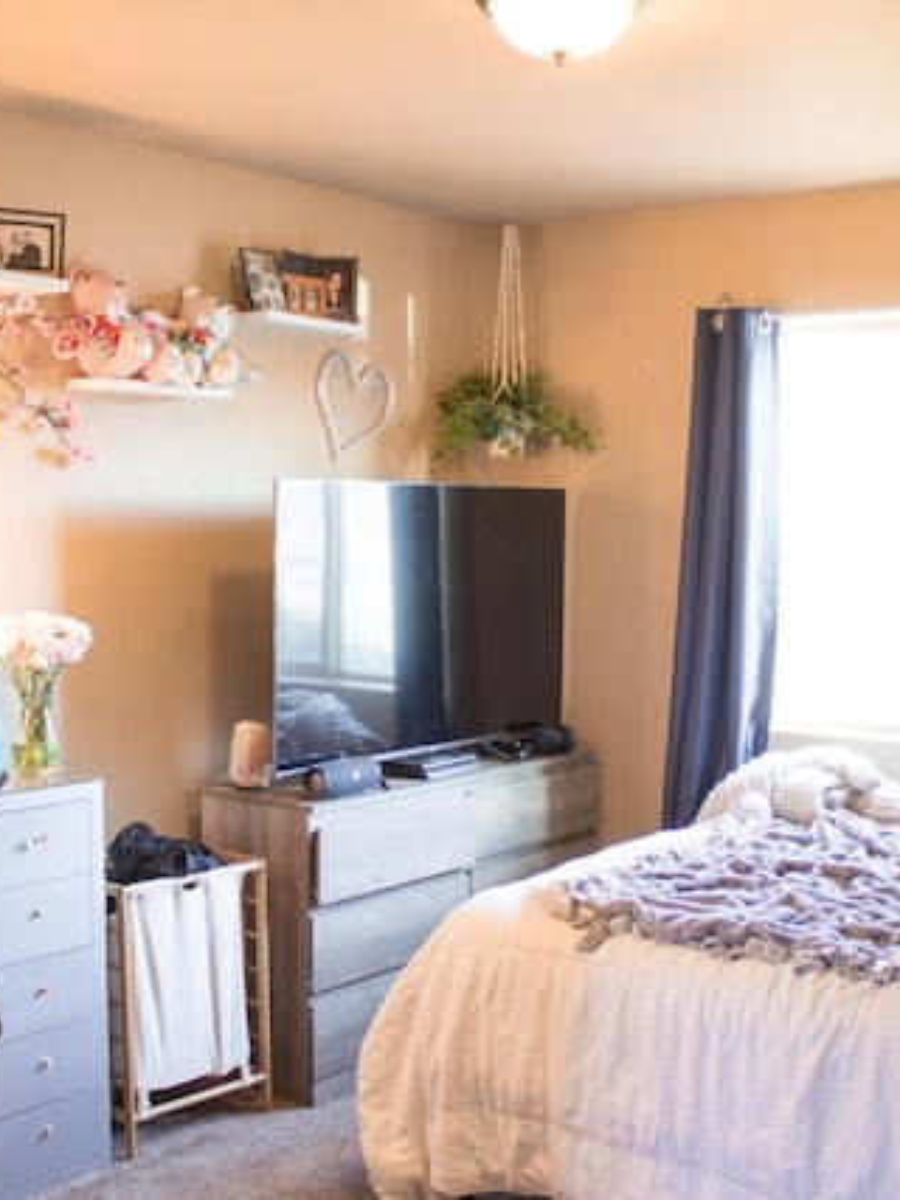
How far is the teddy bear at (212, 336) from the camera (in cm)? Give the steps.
Edge pixels: (197, 286), (218, 387)
Actual span ≈ 27.6 cm
Span in pixels = √((218 − 197)² + (387 − 286)²) = 103 px
Focal length ≈ 1490 px
Depth = focal length × actual span / span in pixels = 1490 × 27.6 / 103 = 399.3 cm
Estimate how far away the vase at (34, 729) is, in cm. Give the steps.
Edge pixels: (37, 670), (37, 776)
Actual span ≈ 24.6 cm
Span in pixels = 776 − 670 = 106 px
Depth = focal length × actual span / span in pixels = 1490 × 24.6 / 106 = 345.8 cm
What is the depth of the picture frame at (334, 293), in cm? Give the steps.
Edge pixels: (334, 256), (334, 320)
Actual span ≈ 18.9 cm
Span in pixels = 320 − 256 = 64 px
Depth = focal length × actual span / span in pixels = 1490 × 18.9 / 64 = 440.0 cm
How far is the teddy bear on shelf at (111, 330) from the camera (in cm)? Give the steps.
Edge pixels: (98, 269), (98, 379)
Actual span ≈ 27.3 cm
Span in pixels = 379 − 269 = 110 px
Depth = focal length × actual span / span in pixels = 1490 × 27.3 / 110 = 369.8 cm
